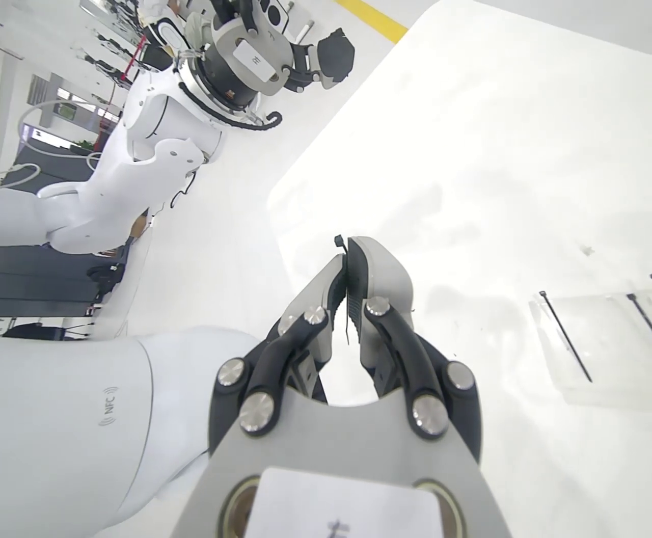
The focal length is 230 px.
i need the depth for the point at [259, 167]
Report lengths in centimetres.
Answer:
212.4cm
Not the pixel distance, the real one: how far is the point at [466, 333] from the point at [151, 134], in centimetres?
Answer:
46.6cm
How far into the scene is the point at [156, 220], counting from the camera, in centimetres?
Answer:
347.8cm
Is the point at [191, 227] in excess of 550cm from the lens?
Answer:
no
